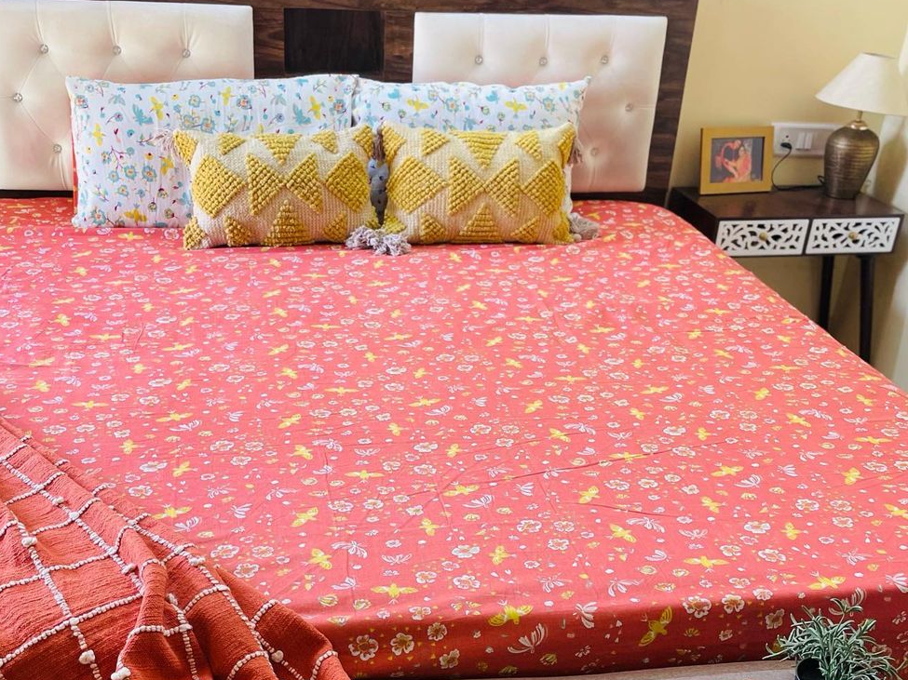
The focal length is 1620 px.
Let me know the depth of the white floral print pillow at pixel (147, 126). In centimeters, please. Answer: 360 cm
Less than 700 cm between the lens and the nightstand? Answer yes or no. Answer: yes
Relative to the camera, is the white tufted headboard panel at pixel (85, 51) nearer than the spot at pixel (566, 622)? Answer yes or no. Answer: no
Is the distance from the camera to the spot at pixel (519, 483) smaller than the distance from the camera to the yellow geometric tufted cushion at pixel (277, 186)? Answer yes or no. Answer: yes
I'd like the distance from the camera to the dark wood headboard frame at pixel (307, 30). In centimeters, please. Answer: 377 cm
How far from the dark wood headboard frame at pixel (307, 30) is the white floral print pillow at pixel (147, 126), in centimeters? Answer: 47 cm
How much distance separates the camera from the spot at pixel (480, 117), in centimeters? Answer: 370 cm
Can you estimate how far the white tufted headboard panel at pixel (85, 51) is from the spot at pixel (566, 622), in centimeters? Answer: 196 cm
